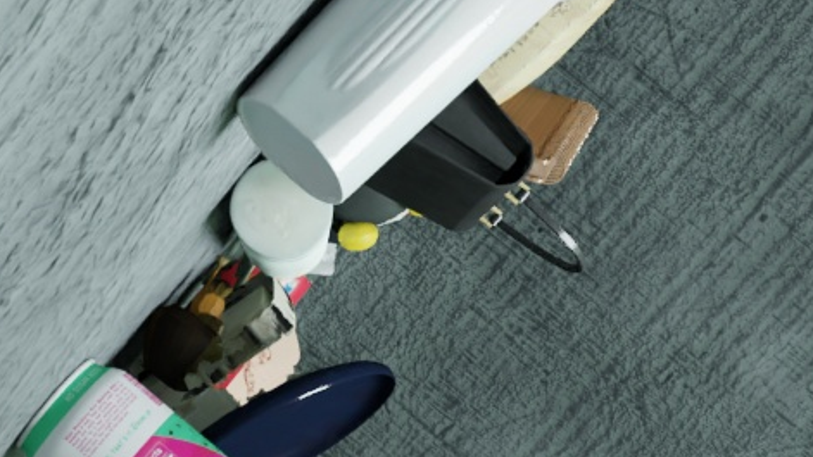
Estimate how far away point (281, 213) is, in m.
1.074
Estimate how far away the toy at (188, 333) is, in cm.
114.1
